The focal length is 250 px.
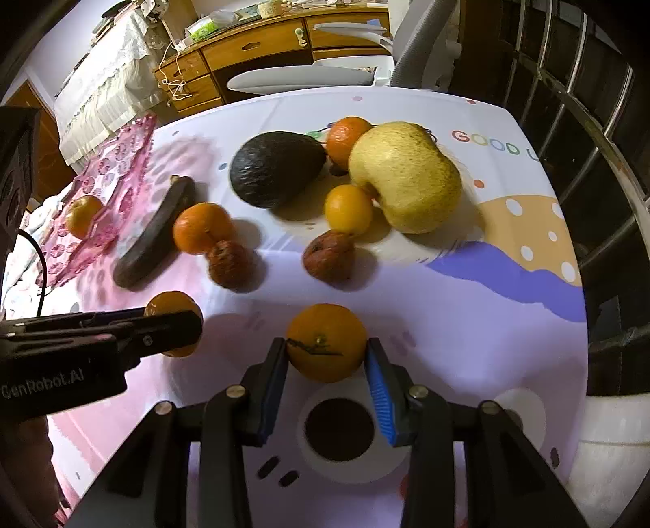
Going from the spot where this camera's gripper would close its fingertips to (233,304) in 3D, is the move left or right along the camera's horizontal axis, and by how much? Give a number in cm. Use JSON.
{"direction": "left", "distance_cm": 6.6}

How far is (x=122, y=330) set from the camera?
71mm

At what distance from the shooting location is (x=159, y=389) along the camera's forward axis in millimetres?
149

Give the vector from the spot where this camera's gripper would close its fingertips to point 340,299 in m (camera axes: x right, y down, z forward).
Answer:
(0.008, -0.024, 0.026)

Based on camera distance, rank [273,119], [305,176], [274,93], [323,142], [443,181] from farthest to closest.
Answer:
[274,93]
[273,119]
[323,142]
[305,176]
[443,181]

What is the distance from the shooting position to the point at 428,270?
0.15 meters

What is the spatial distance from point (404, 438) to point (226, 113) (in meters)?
0.41

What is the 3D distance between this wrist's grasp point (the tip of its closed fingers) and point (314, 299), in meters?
0.04

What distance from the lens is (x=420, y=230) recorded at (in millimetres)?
139

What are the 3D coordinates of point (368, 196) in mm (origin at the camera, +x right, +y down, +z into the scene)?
(27, -53, 152)

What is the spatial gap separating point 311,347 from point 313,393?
0.05 meters

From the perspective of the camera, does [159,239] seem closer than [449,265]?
No

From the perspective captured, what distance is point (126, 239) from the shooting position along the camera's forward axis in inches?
8.73

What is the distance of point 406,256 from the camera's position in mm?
158

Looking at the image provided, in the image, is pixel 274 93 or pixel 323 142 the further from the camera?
pixel 274 93

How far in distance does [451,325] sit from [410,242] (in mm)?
62

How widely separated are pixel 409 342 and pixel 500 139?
0.810ft

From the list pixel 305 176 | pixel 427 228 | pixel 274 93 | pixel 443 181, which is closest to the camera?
pixel 443 181

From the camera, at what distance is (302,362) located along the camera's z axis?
10.7 cm

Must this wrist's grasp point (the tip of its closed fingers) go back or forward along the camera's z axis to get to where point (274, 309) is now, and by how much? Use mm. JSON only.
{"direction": "forward", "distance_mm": 30}

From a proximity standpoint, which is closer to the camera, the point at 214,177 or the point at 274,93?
the point at 214,177

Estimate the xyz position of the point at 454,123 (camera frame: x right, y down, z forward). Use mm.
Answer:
(142, -172, 207)

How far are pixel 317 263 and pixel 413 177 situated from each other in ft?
0.23

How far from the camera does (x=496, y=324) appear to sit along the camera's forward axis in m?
0.13

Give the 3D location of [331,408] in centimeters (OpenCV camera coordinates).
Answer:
(0.3, 7.4, 13.0)

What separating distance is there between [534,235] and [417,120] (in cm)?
16.6

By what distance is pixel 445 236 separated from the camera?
0.522 ft
